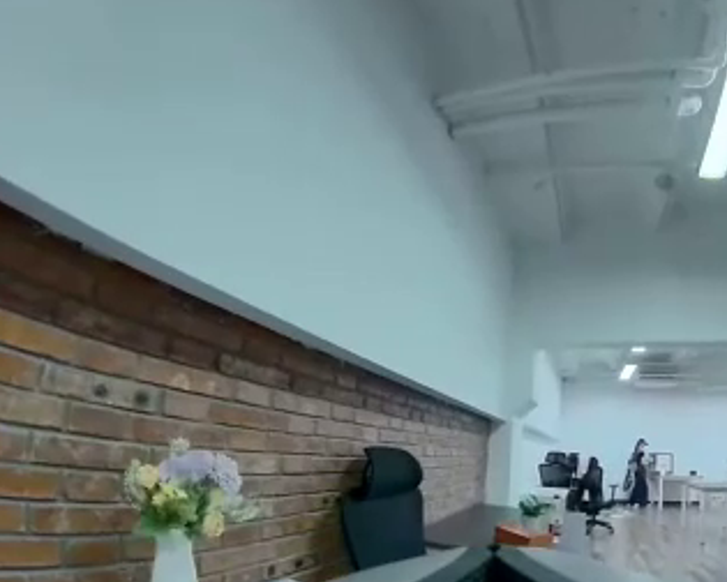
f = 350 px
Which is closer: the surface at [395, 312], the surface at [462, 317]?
The surface at [395, 312] is nearer the lens.
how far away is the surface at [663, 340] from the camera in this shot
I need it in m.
Roughly 2.10 m from the viewpoint.
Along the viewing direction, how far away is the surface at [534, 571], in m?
0.06 m from the camera.
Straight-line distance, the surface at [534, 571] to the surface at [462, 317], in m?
Straight line: 1.85 m.
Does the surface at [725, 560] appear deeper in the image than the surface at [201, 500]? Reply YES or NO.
YES.
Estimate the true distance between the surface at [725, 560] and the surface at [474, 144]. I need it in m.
Approximately 5.21 m.
